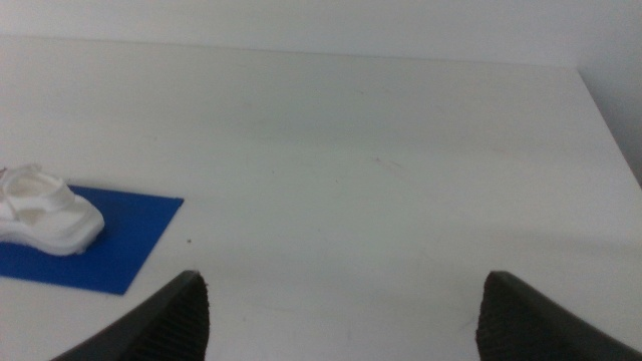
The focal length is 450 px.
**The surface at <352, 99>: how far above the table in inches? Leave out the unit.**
0

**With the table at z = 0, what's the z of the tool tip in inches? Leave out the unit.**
6

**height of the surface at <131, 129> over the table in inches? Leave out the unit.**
0

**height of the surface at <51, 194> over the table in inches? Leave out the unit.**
2

